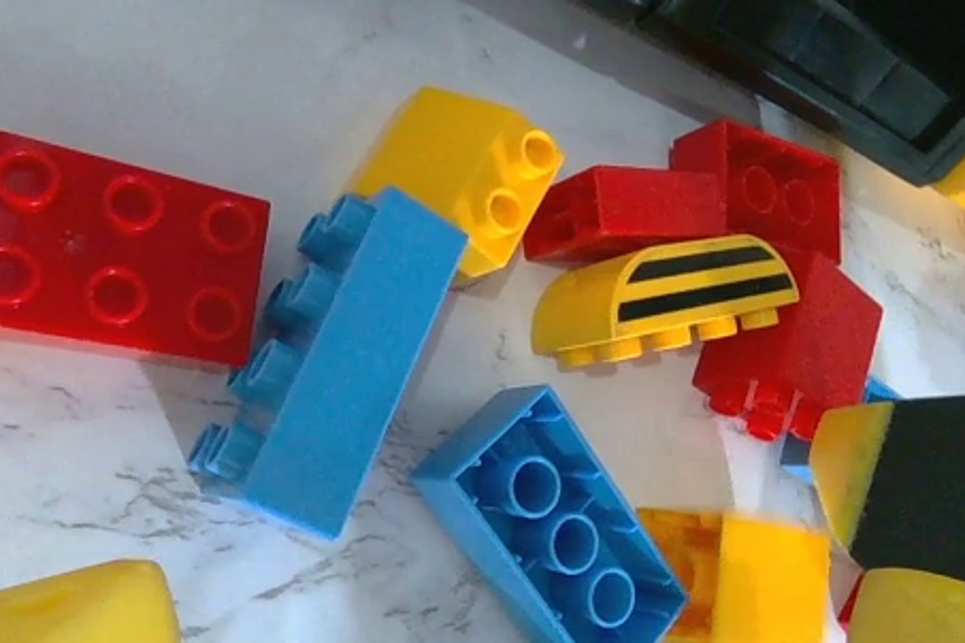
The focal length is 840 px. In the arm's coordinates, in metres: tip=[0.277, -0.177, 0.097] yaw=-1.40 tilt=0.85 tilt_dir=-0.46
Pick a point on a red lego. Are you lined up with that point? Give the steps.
Red lego: at (77, 245)
Spot straight below the gripper: (271, 545)
Gap right in the image ≈ -0.042 m
Gap up in the image ≈ 0.052 m
Image right, in the arm's axes = (cos(yaw), sin(yaw)) = (cos(-1.40), sin(-1.40)) = (0.170, -0.985)
Image up, in the arm's axes = (-sin(yaw), cos(yaw)) = (0.985, 0.170)
Move = gap right × image right + gap up × image up = -0.042 × (0.170, -0.985) + 0.052 × (0.985, 0.170) = (0.044, 0.050) m
New position = tip + move = (0.277, -0.177) + (0.044, 0.050) = (0.321, -0.127) m
Length of the move = √(0.044² + 0.050²) = 0.067 m
Lined up (within 0.02 m)? 0.067 ≥ 0.02, so no
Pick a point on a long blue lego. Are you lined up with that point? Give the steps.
Long blue lego: at (320, 390)
Spot straight below the gripper: (271, 545)
Gap right in the image ≈ -0.003 m
Gap up in the image ≈ 0.029 m
Image right, in the arm's axes = (cos(yaw), sin(yaw)) = (cos(-1.40), sin(-1.40)) = (0.170, -0.985)
Image up, in the arm's axes = (-sin(yaw), cos(yaw)) = (0.985, 0.170)
Move = gap right × image right + gap up × image up = -0.003 × (0.170, -0.985) + 0.029 × (0.985, 0.170) = (0.028, 0.008) m
New position = tip + move = (0.277, -0.177) + (0.028, 0.008) = (0.305, -0.169) m
Length of the move = √(0.028² + 0.008²) = 0.029 m
Lined up (within 0.02 m)? 0.029 ≥ 0.02, so no
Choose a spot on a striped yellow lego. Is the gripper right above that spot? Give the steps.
Striped yellow lego: at (669, 294)
Spot straight below the gripper: (271, 545)
Gap right in the image ≈ 0.079 m
Gap up in the image ≈ 0.055 m
Image right, in the arm's axes = (cos(yaw), sin(yaw)) = (cos(-1.40), sin(-1.40)) = (0.170, -0.985)
Image up, in the arm's axes = (-sin(yaw), cos(yaw)) = (0.985, 0.170)
Move = gap right × image right + gap up × image up = 0.079 × (0.170, -0.985) + 0.055 × (0.985, 0.170) = (0.068, -0.068) m
New position = tip + move = (0.277, -0.177) + (0.068, -0.068) = (0.345, -0.245) m
Length of the move = √(0.068² + (-0.068)²) = 0.096 m
Lined up (within 0.02 m)? 0.096 ≥ 0.02, so no
